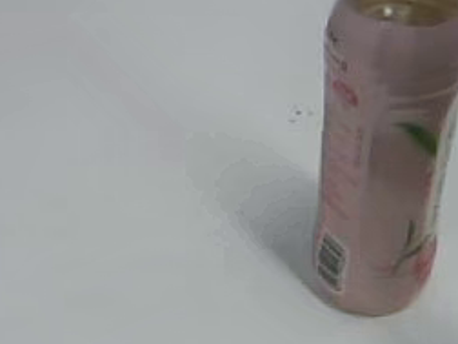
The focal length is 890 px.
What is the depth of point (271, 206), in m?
0.529
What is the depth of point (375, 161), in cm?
39.6
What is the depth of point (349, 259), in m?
0.444
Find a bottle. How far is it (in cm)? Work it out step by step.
Pixel: (391, 117)
Edge pixels: (324, 102), (456, 110)
Size in pixels = sqrt((456 - 324)^2 + (110 - 102)^2) = 132 px
True size ≈ 5.6 cm
Depth = focal length * true size / size in pixels = 890 * 5.6 / 132 = 37.8 cm
